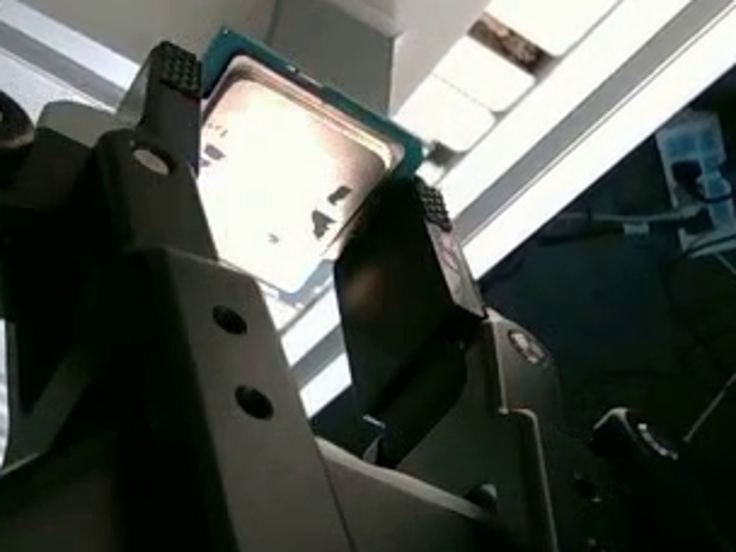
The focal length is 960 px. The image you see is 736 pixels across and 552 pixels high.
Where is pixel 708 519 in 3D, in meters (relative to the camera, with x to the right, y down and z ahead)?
(0.037, 0.027, 0.111)

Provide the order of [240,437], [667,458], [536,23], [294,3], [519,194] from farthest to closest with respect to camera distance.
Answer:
[519,194] → [536,23] → [294,3] → [667,458] → [240,437]

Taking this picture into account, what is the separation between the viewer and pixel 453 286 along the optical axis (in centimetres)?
13.4

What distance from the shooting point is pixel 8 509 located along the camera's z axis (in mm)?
70

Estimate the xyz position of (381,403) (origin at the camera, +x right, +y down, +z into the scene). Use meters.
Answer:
(0.002, 0.018, 0.137)

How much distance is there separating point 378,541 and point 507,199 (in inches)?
8.89

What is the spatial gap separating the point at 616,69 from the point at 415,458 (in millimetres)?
180

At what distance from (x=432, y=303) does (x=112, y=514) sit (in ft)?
0.224

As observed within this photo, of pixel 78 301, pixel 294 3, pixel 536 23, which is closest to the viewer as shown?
pixel 78 301

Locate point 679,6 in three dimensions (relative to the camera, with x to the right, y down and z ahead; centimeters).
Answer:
(7.8, -6.9, 25.4)

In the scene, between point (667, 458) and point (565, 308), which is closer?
point (667, 458)

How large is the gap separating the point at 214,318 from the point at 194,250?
0.038 ft

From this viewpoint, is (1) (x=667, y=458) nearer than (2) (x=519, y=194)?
Yes

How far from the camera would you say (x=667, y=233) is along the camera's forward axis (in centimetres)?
140.1

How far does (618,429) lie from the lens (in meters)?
0.124

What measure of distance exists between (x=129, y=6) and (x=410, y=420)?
165 mm

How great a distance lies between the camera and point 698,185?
1.302 meters

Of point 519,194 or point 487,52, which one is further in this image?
point 519,194

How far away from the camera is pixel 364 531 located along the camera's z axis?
0.277 ft

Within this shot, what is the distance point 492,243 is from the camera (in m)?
0.311

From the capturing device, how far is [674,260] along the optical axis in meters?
1.434

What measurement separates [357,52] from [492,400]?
5.62 inches

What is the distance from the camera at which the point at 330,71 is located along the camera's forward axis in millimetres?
227
